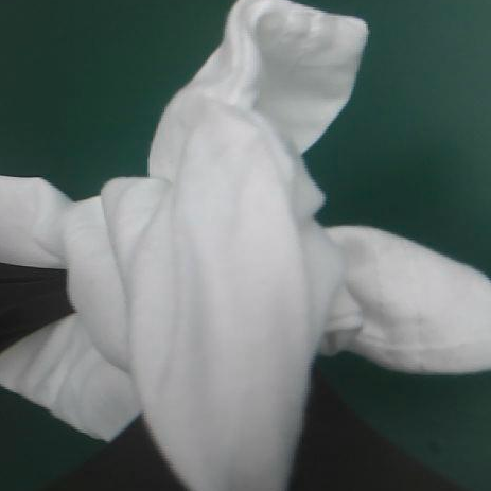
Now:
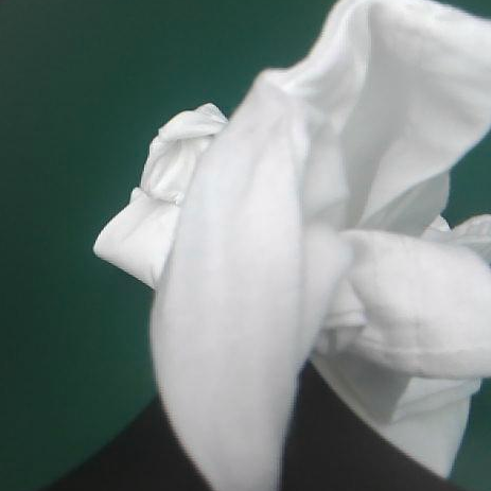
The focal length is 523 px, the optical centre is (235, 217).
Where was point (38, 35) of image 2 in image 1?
out of view
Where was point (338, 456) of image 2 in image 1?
on the gripper
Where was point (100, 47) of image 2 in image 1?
out of view
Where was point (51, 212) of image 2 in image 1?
out of view
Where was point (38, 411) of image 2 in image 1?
out of view
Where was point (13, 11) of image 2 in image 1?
out of view
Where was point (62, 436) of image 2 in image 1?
out of view
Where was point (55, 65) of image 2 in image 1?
out of view
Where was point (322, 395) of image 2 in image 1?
on the gripper
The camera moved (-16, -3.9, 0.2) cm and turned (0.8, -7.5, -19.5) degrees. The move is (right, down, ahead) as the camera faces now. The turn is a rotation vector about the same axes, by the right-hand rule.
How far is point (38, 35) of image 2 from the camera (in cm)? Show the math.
In image 1: out of view, so can't triangulate
Depth: about 62.0 cm
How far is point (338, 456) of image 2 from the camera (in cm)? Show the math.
In image 1: it moves with the camera, so can't triangulate
Depth: about 6.8 cm
